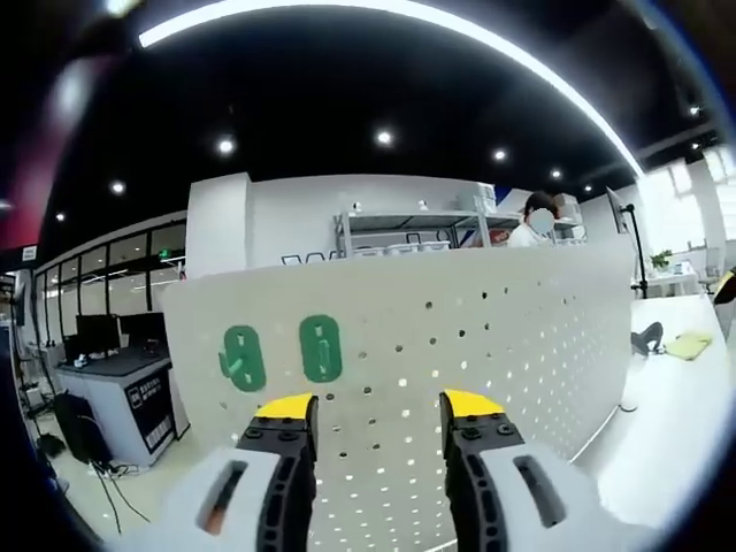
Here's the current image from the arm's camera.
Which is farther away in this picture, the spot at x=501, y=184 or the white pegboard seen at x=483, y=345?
spot at x=501, y=184
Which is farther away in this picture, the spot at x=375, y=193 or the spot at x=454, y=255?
spot at x=375, y=193
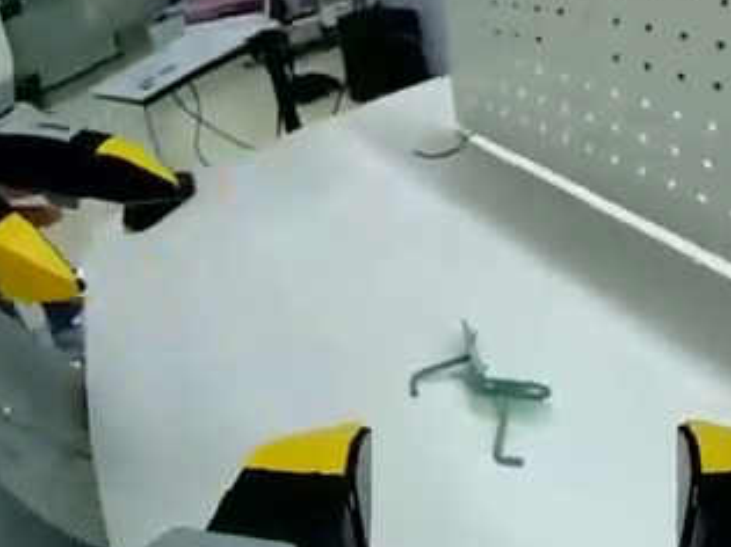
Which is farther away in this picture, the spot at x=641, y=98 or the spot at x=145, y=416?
spot at x=145, y=416
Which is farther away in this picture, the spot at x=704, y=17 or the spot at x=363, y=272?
spot at x=363, y=272
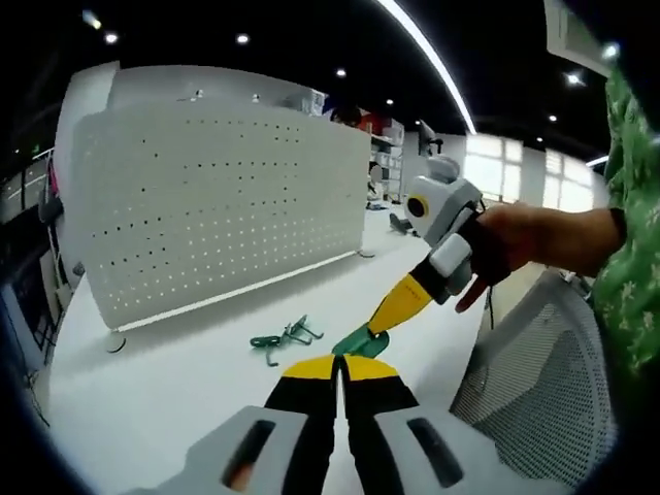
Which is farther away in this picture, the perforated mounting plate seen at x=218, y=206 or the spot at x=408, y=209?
perforated mounting plate seen at x=218, y=206
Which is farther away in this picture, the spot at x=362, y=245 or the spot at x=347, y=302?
spot at x=362, y=245
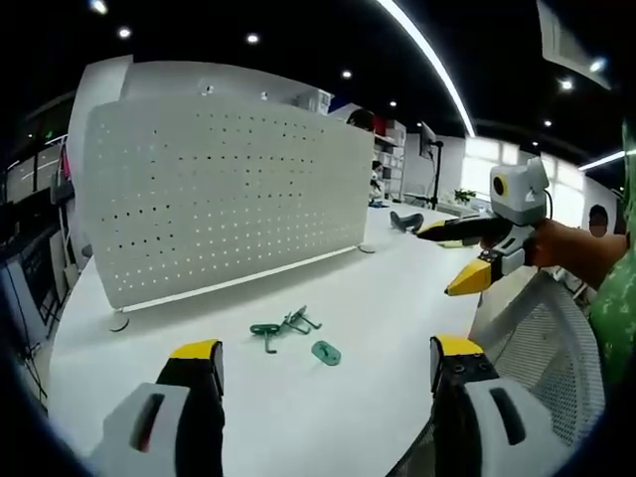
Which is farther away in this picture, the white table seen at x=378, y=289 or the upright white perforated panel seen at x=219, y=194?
white table
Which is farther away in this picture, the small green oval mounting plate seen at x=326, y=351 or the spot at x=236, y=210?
spot at x=236, y=210
